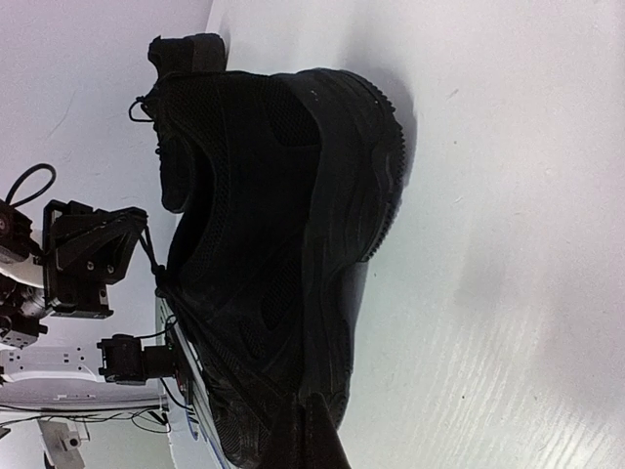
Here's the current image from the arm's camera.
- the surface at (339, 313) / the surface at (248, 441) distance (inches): 4.0
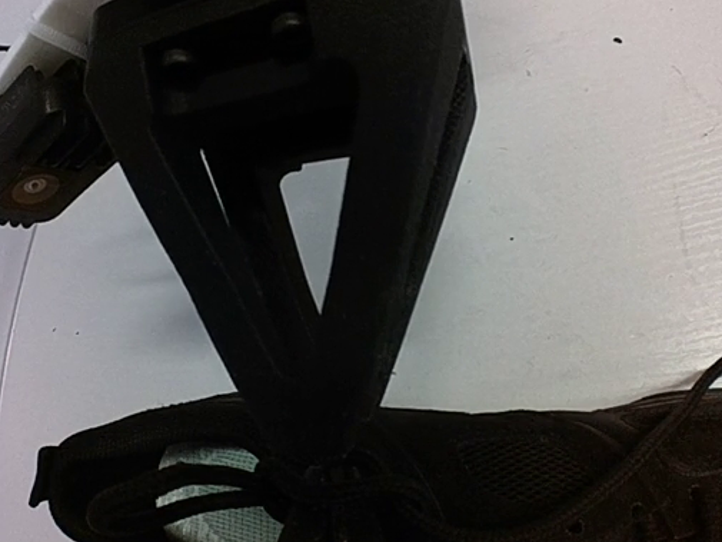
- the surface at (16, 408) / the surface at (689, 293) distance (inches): 19.3
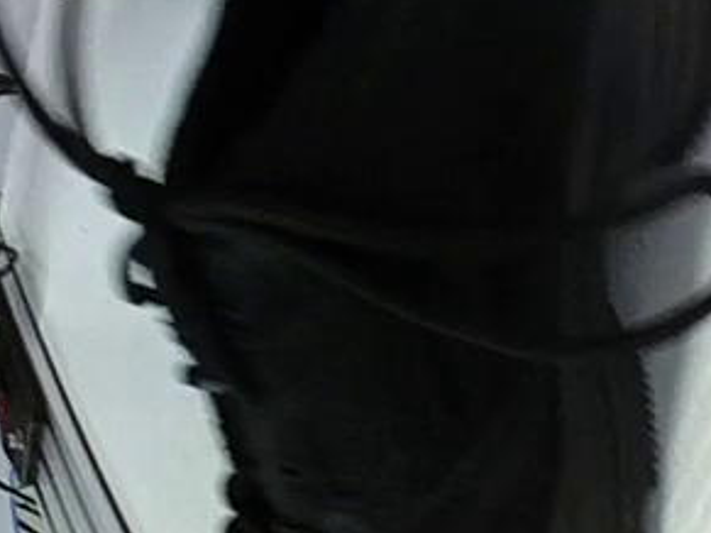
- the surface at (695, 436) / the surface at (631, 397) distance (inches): 0.7
